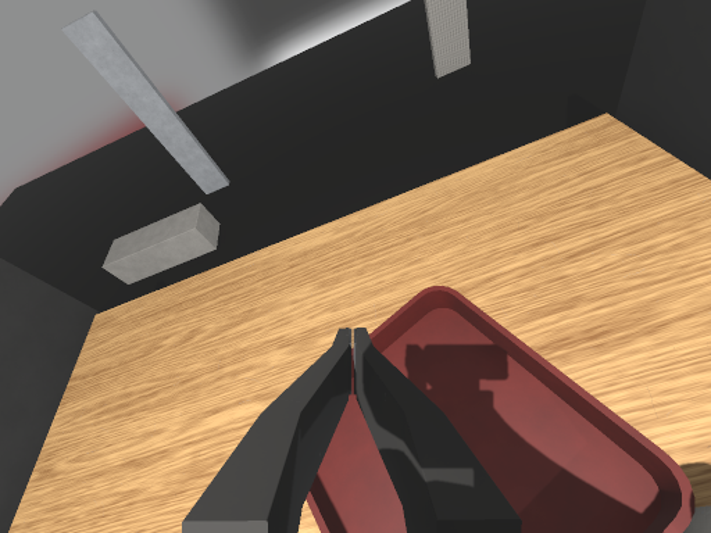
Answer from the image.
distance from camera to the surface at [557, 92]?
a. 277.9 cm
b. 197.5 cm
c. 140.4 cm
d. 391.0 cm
b
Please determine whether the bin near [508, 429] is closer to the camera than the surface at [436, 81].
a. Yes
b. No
a
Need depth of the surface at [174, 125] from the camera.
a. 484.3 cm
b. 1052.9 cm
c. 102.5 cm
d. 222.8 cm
d
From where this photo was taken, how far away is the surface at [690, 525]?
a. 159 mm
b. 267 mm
b
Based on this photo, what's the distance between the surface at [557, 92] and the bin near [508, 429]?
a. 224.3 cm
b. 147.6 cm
a
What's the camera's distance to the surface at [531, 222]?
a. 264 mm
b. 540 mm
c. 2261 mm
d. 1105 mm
b
